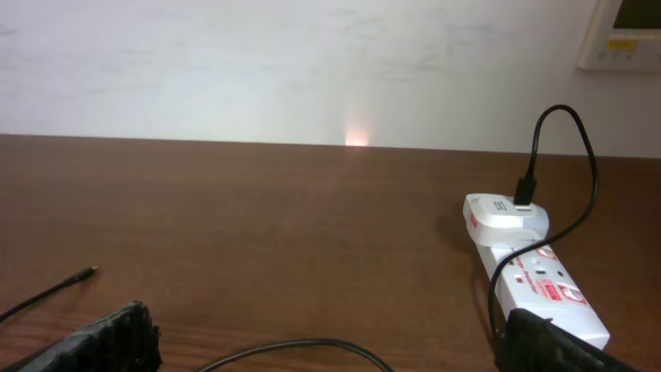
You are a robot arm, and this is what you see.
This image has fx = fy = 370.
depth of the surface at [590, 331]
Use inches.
about 10.5 inches

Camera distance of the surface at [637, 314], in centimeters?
about 31.4 centimeters

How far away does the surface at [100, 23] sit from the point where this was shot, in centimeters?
about 55.3 centimeters

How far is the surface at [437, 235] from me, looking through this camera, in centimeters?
about 41.3 centimeters

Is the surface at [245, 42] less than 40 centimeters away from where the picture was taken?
no

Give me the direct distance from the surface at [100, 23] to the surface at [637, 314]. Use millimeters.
about 751 millimeters

